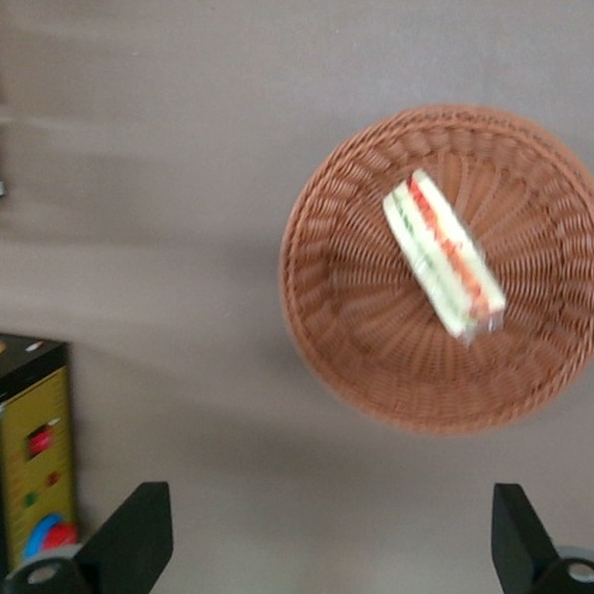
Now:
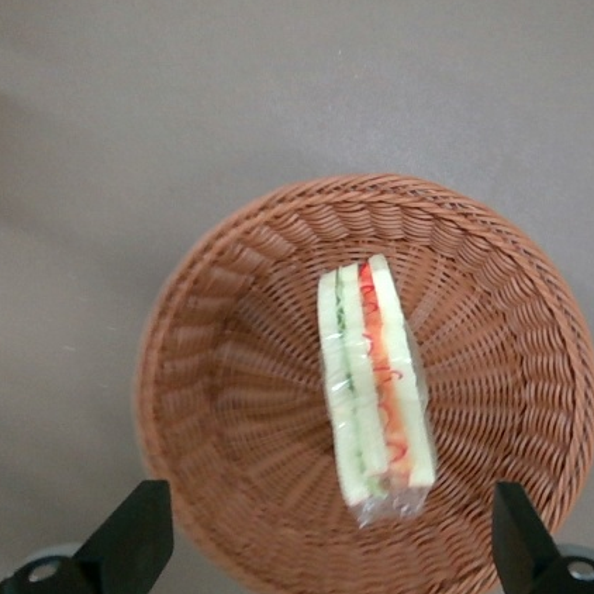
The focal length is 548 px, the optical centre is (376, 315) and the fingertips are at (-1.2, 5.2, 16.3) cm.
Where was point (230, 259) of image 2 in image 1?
[317, 211]
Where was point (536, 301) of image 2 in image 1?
[542, 162]
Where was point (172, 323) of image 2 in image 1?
[295, 268]
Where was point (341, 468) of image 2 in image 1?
[442, 316]
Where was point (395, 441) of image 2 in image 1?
[471, 286]
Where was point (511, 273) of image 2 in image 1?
[516, 149]
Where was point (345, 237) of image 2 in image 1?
[389, 166]
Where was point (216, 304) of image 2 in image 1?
[317, 247]
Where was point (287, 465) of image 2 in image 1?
[404, 343]
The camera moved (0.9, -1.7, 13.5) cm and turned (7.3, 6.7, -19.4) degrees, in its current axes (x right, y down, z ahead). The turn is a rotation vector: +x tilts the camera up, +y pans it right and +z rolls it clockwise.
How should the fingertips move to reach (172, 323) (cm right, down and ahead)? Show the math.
Same point in image 1: (295, 268)
Lens distortion: small
Without the rotation = (295, 268) rotated by (-7.3, -6.7, 19.4) degrees = (239, 301)
Shift in x = 239 − 172 = 67 px
Pixels from centre = 239 − 376 = -137 px
Depth = (focal length × move right − pixels from centre × move ahead) / shift = (548 × 0.9 − (-137) × 13.5) / 67 = (493.2 − (-1849.5)) / 67 = 2342.7 / 67 = 35.0 cm
Right of the camera = (x − centre x) × depth / focal length = (172 − 376) × 35.0 / 548 = -13.0 cm
Down from the camera = (y − centre y) × depth / focal length = (323 − 315) × 35.0 / 548 = 0.5 cm
Offset = (right, down, depth) − fingertips = (-13.0, 0.5, 35.0) − (-1.2, 5.2, 16.3) = (-11.8, -4.7, 18.7) cm
Would the fingertips close on that exact spot? no
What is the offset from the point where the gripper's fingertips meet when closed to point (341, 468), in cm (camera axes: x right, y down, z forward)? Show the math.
Same point in image 1: (442, 316)
Lens distortion: small
Without the rotation = (442, 316) rotated by (-7.3, -6.7, 19.4) degrees = (363, 396)
Shift in y = 396 − 468 = -72 px
Pixels from centre = 396 − 315 = 81 px
Depth = (focal length × move down − pixels from centre × move ahead) / shift = (548 × (-1.7) − 81 × 13.5) / (-72) = (-931.6 − 1093.5) / (-72) = -2025.1 / (-72) = 28.1 cm
Right of the camera = (x − centre x) × depth / focal length = (341 − 376) × 28.1 / 548 = -1.8 cm
Down from the camera = (y − centre y) × depth / focal length = (468 − 315) × 28.1 / 548 = 7.8 cm
Offset = (right, down, depth) − fingertips = (-1.8, 7.8, 28.1) − (-1.2, 5.2, 16.3) = (-0.6, 2.6, 11.8) cm
Would the fingertips close on that exact spot? no
